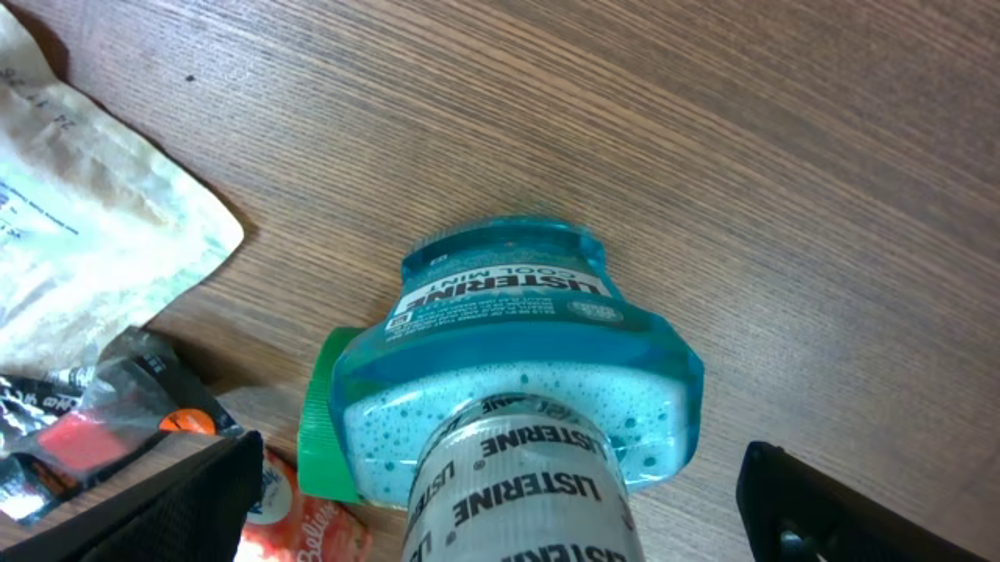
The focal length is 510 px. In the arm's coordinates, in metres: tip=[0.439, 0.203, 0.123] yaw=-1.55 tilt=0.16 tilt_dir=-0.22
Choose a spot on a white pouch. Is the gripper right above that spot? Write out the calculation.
White pouch: pixel (119, 233)
Going straight down, the gripper lands at: (484, 277)
Error right in the image ≈ -0.145 m
Error up in the image ≈ 0.022 m
Image right, in the arm's axes = (cos(yaw), sin(yaw)) = (cos(-1.55), sin(-1.55)) = (0.021, -1.000)
Image up, in the arm's axes = (-sin(yaw), cos(yaw)) = (1.000, 0.021)
Move = error right × image right + error up × image up = -0.145 × (0.021, -1.000) + 0.022 × (1.000, 0.021) = (0.019, 0.145) m
Target = tip + move = (0.439, 0.203) + (0.019, 0.145) = (0.458, 0.348) m
Length of the move = √(0.019² + 0.145²) = 0.146 m
Lined up (within 0.02 m)? 0.146 ≥ 0.02, so no
